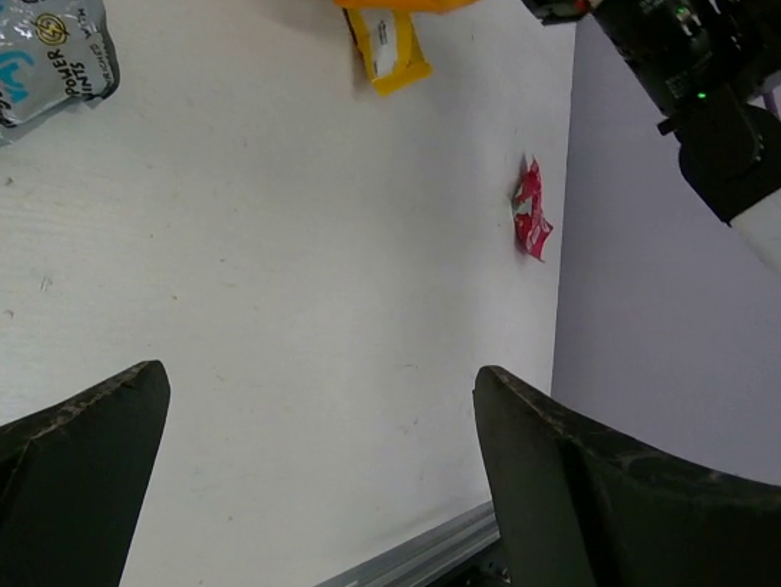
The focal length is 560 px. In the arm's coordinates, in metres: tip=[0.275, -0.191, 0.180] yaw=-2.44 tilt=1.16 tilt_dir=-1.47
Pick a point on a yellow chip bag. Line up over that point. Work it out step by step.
Yellow chip bag: at (385, 35)
Spot straight below the gripper: (42, 345)
Error right in the image ≈ 0.212 m
Error up in the image ≈ 0.203 m
Image right, in the arm's axes = (cos(yaw), sin(yaw)) = (cos(-2.44), sin(-2.44)) = (-0.764, -0.645)
Image up, in the arm's axes = (-sin(yaw), cos(yaw)) = (0.645, -0.764)
Move = error right × image right + error up × image up = 0.212 × (-0.764, -0.645) + 0.203 × (0.645, -0.764) = (-0.031, -0.292) m
Target = tip + move = (0.275, -0.191) + (-0.031, -0.292) = (0.244, -0.483) m
Distance to move = √((-0.031)² + (-0.292)²) = 0.294 m
Lined up to begin with (within 0.02 m)? 0.294 ≥ 0.02, so no
